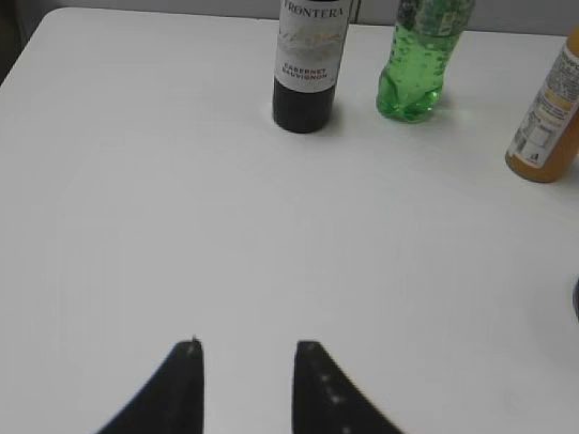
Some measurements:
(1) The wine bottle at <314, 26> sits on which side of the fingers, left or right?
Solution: right
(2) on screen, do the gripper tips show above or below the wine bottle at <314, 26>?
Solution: below
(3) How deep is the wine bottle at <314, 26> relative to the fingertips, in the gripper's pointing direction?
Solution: approx. 37.8 centimetres
